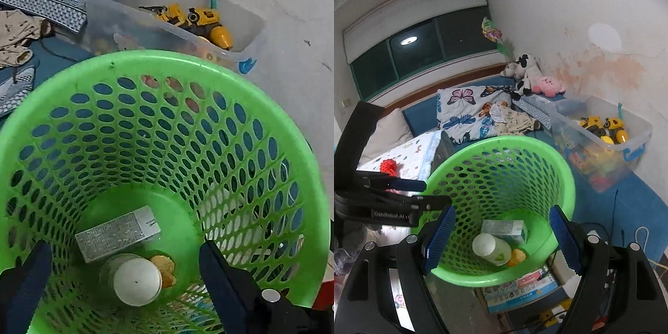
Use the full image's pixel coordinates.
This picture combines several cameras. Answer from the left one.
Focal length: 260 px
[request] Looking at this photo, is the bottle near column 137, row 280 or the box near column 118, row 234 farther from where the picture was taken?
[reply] the box
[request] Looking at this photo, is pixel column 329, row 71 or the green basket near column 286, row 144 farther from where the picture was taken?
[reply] pixel column 329, row 71
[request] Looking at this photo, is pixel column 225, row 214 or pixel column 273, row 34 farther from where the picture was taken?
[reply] pixel column 273, row 34
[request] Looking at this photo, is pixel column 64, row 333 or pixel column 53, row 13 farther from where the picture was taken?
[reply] pixel column 53, row 13
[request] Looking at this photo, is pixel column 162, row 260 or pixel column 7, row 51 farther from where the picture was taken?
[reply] pixel column 7, row 51
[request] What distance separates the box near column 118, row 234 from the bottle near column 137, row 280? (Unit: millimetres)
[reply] roughly 83 millimetres
